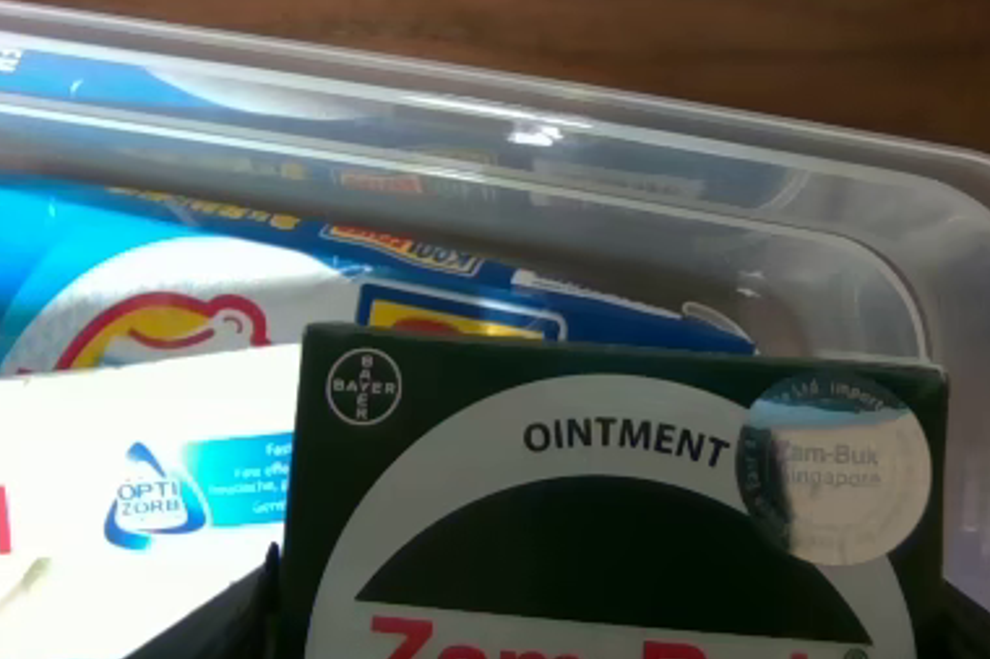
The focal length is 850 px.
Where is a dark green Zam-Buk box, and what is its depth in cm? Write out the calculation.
Pixel: (613, 556)
Edge pixels: (281, 558), (940, 583)
Apparent size = sqrt((940 - 281)**2 + (583 - 558)**2) = 659 px
Physical size ~ 6.0 cm
Depth = focal length * physical size / apparent size = 850 * 6.0 / 659 = 7.7 cm
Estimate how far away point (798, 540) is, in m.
0.08
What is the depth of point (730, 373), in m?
0.08
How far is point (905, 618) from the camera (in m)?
0.07
